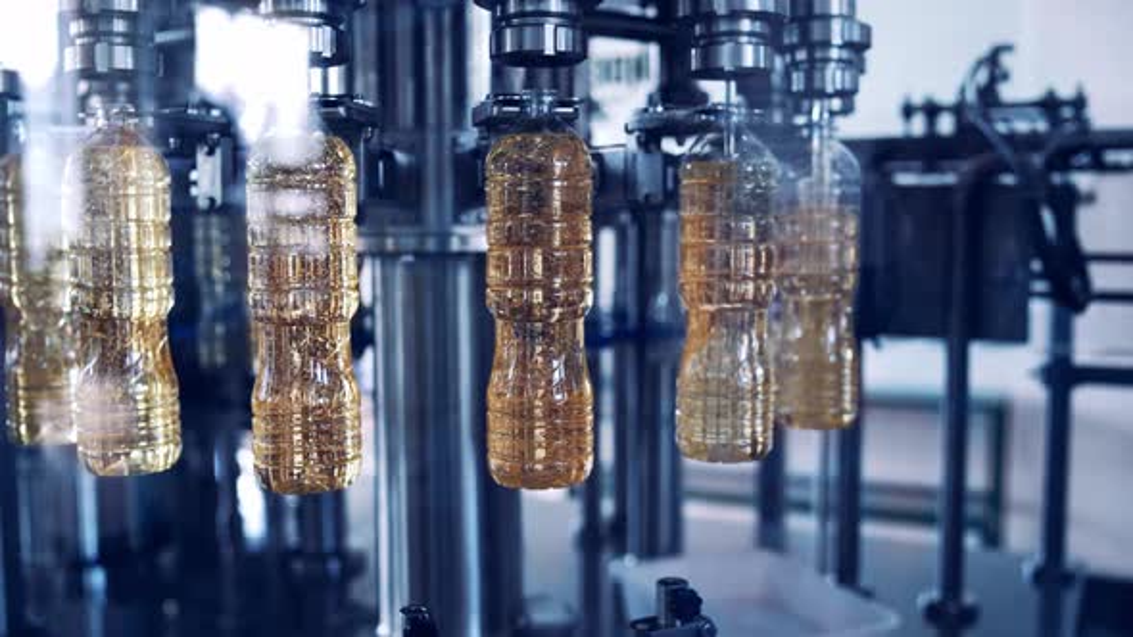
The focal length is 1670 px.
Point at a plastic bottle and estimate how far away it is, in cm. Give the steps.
Pixel: (540, 300)
Edges: (540, 93), (540, 488)
Span in pixels = 488 - 93 = 395 px
Physical span: about 28.9 cm
Distance = focal length * physical span / span in pixels = 1670 * 28.9 / 395 = 122.2 cm
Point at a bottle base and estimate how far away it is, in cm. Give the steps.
Pixel: (308, 478)
Edges: (260, 480), (360, 472)
Span in pixels = sqrt((360 - 260)^2 + (480 - 472)^2) = 100 px
Physical span: about 7.1 cm
Distance = focal length * physical span / span in pixels = 1670 * 7.1 / 100 = 118.6 cm
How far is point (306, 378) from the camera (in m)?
1.169
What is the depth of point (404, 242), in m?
1.354
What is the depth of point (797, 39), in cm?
131.8
